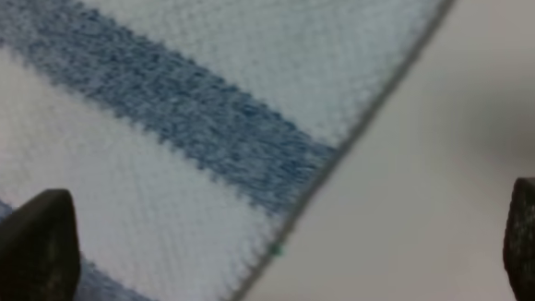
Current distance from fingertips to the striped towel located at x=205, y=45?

6.6 inches.

